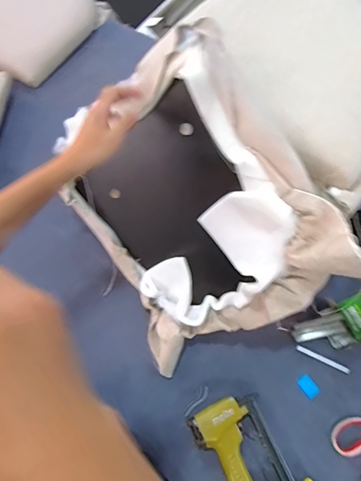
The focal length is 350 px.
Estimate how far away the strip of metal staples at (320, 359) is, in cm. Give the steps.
Edges: (296, 347), (350, 372)
Physical size ~ 12.0 cm
Size in the image = sqrt((350 - 296)**2 + (372 - 347)**2) = 60 px
Distance from the camera = focal length * physical size / size in the image = 350 * 12.0 / 60 = 70.0 cm
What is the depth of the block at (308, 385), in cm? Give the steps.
Edges: (300, 377), (316, 396)
Physical size ~ 4.9 cm
Size in the image = sqrt((316 - 300)**2 + (396 - 377)**2) = 25 px
Distance from the camera = focal length * physical size / size in the image = 350 * 4.9 / 25 = 68.6 cm
